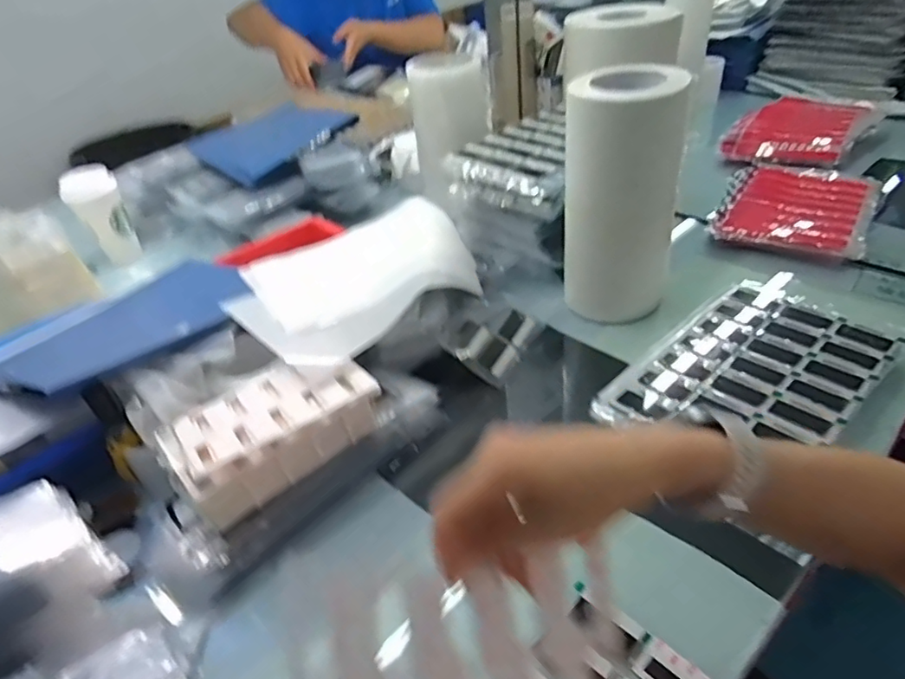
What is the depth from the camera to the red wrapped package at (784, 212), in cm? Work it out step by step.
Edges: (722, 199), (872, 220)
Physical span across the line of sight ≈ 23.4 cm
Span in the image = √((872 − 722)² + (220 − 199)²) = 151 px
Focal length ≈ 560 px
Depth = focal length × physical span / span in the image = 560 × 23.4 / 151 = 86.8 cm
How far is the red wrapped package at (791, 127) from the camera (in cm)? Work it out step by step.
Edges: (720, 151), (881, 113)
Physical span across the line of sight ≈ 32.1 cm
Span in the image = √((881 − 720)² + (151 − 113)²) = 165 px
Depth = focal length × physical span / span in the image = 560 × 32.1 / 165 = 108.9 cm
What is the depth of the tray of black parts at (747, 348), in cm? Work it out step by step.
Edges: (590, 414), (904, 340)
Physical span across the line of sight ≈ 35.3 cm
Span in the image = √((904 − 590)² + (414 − 340)²) = 323 px
Depth = focal length × physical span / span in the image = 560 × 35.3 / 323 = 61.2 cm
